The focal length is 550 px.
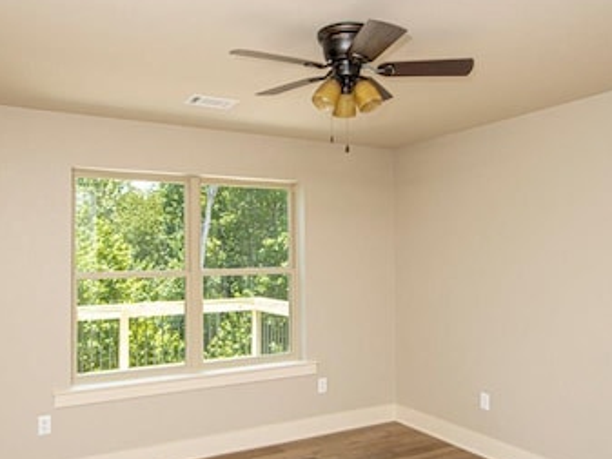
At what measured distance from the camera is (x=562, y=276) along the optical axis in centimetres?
372

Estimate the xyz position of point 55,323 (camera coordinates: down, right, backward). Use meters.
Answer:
(0.64, -1.70, -3.63)

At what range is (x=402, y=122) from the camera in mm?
4114

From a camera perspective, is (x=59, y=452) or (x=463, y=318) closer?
(x=59, y=452)

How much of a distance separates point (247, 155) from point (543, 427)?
2.92 metres

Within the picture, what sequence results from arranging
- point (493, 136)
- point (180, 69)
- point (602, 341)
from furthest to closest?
point (493, 136)
point (602, 341)
point (180, 69)

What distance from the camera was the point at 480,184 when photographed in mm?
4308

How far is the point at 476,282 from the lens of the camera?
4.32 metres

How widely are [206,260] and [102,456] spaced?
1.59 m

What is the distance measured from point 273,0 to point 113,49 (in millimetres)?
916

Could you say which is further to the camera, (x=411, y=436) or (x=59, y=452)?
(x=411, y=436)

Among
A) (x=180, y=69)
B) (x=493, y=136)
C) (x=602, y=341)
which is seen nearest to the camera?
(x=180, y=69)

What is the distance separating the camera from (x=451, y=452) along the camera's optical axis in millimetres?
4227

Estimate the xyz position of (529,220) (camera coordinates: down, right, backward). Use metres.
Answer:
(-0.06, 1.56, -3.94)

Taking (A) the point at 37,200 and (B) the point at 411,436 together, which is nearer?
(A) the point at 37,200

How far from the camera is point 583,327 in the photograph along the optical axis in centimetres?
357

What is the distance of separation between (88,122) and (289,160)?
1.61 meters

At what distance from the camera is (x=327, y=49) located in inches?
93.2

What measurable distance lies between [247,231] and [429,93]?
1894 millimetres

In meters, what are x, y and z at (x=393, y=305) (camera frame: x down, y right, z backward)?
(0.71, 0.79, -5.09)

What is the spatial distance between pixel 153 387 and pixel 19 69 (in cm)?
228

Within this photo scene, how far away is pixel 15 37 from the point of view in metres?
2.44

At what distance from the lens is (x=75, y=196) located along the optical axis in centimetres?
385
